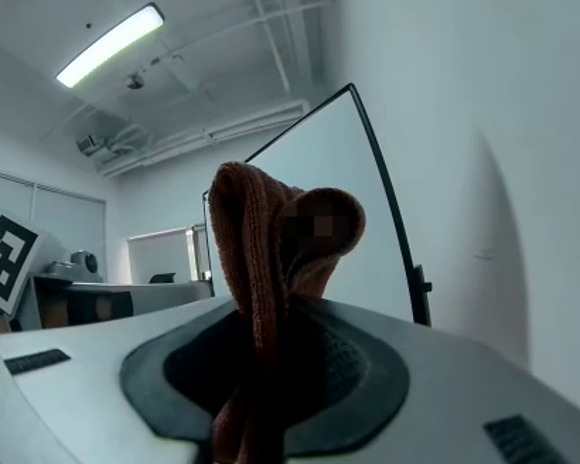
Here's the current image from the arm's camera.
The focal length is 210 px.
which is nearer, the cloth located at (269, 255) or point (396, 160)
cloth located at (269, 255)
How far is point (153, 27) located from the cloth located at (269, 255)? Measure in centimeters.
190.1
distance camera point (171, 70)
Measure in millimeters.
1812
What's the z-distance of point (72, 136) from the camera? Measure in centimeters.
209.6
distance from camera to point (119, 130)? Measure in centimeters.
257.6
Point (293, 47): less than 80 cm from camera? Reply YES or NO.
NO
